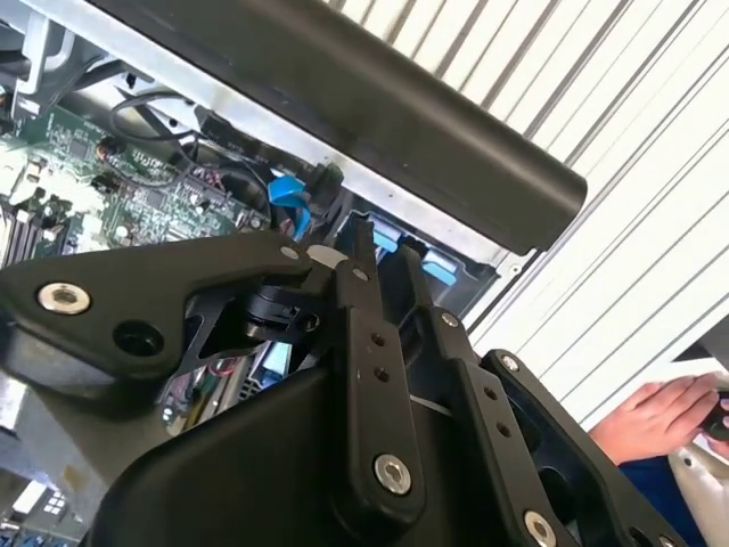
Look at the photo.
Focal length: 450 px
What distance separates the surface at 589,391 from the camera? (in millimeters)
443 millimeters, roughly.
What distance separates the surface at 248,432 from the camera? (in millimeters)
69 millimeters, roughly.
What distance separates the surface at 136,293 from the camera? (in millimeters)
76 millimeters, roughly.
What distance separates the surface at 524,408 from the camera? (in millimeters)
108 millimeters, roughly.
What distance separates the surface at 653,101 from the camera? (in millimeters)
307 millimeters, roughly.
What distance separates the surface at 630,312 from the camera? (in millimeters)
393 millimeters, roughly.
how far is the surface at 452,341 from the surface at 653,101 in real life
(in millimeters)
Estimated: 292 millimeters.
Let me know the depth of the surface at 452,341. (in millimeters)
It's 116 millimeters away.
